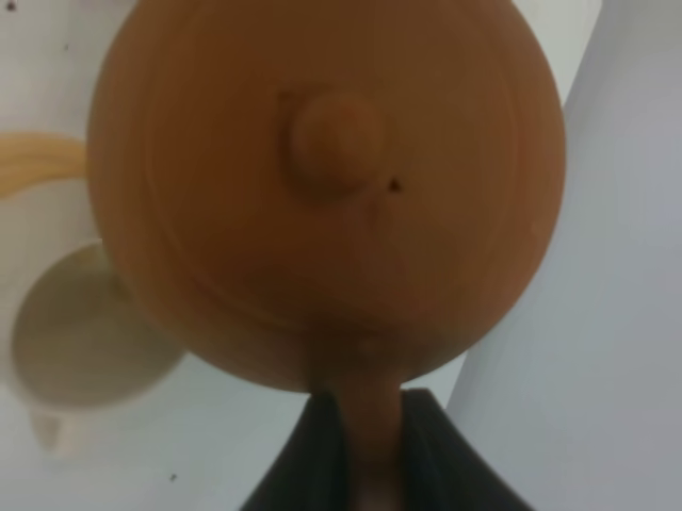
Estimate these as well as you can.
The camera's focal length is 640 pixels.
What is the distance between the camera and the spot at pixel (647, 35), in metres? Approximately 0.358 m.
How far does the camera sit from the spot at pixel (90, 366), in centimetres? Roughly 17.9 cm.
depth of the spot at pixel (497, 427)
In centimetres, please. It's 44.7 cm away.
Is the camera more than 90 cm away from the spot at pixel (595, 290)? No.
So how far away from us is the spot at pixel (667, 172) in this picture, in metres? The camera is 0.366 m from the spot at pixel (667, 172).
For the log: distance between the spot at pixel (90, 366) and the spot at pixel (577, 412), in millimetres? Around 329 mm, point to point.
